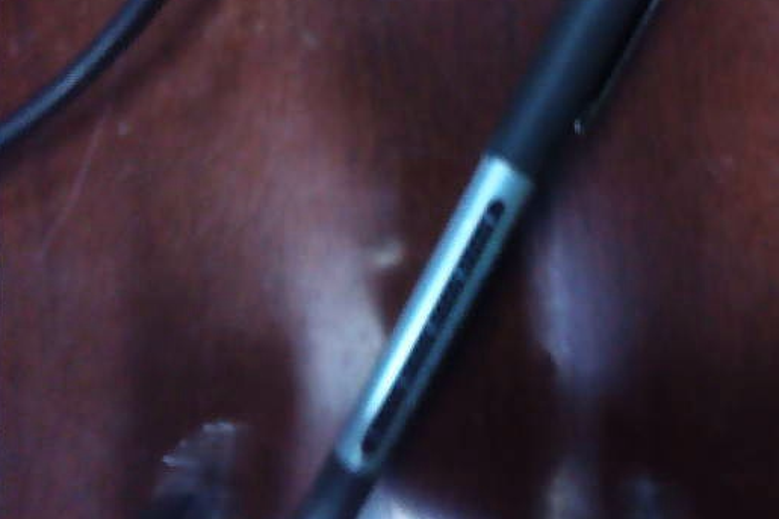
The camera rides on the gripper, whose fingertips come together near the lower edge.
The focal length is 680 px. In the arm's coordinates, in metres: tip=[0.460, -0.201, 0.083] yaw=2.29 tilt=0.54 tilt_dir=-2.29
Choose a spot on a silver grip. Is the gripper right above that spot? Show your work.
Silver grip: at (450, 295)
Going straight down, the gripper lands at: (448, 442)
Error right in the image ≈ 0.002 m
Error up in the image ≈ 0.026 m
Image right, in the arm's axes = (cos(yaw), sin(yaw)) = (cos(2.29), sin(2.29)) = (-0.659, 0.752)
Image up, in the arm's axes = (-sin(yaw), cos(yaw)) = (-0.752, -0.659)
Move = error right × image right + error up × image up = 0.002 × (-0.659, 0.752) + 0.026 × (-0.752, -0.659) = (-0.021, -0.016) m
New position = tip + move = (0.460, -0.201) + (-0.021, -0.016) = (0.439, -0.217) m
Distance to move = √((-0.021)² + (-0.016)²) = 0.026 m
Lined up (within 0.02 m)? 0.026 ≥ 0.02, so no
